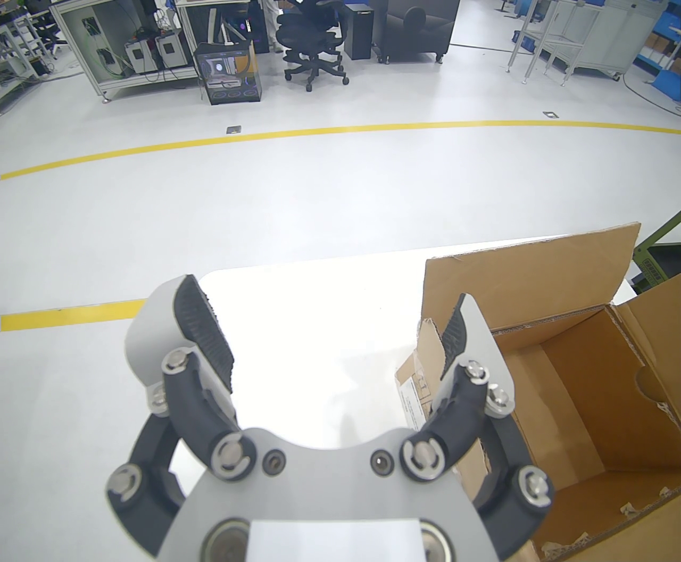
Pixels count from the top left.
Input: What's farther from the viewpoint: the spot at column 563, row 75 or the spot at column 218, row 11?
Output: spot at column 563, row 75
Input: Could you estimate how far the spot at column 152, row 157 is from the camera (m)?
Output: 1.86
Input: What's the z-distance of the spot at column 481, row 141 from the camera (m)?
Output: 1.96
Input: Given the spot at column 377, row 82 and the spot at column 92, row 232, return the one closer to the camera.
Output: spot at column 92, row 232
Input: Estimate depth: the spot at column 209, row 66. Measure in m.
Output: 2.10
